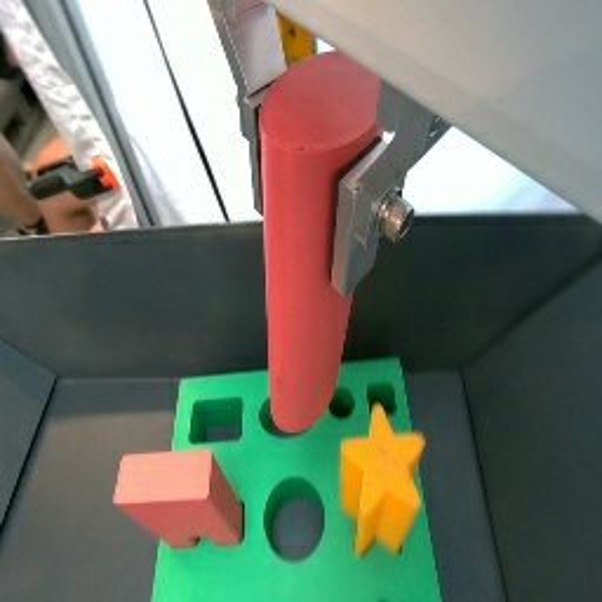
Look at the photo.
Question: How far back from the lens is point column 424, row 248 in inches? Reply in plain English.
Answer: About 13.5 inches.

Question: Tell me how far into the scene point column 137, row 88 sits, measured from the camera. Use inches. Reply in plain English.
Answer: Point column 137, row 88 sits about 14.2 inches away.

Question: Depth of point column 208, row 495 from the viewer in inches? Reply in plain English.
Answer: Close to 9.1 inches.

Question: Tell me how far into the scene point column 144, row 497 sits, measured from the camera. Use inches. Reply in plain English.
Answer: Approximately 9.2 inches.

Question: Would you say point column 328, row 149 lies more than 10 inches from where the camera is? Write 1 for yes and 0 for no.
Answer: 0

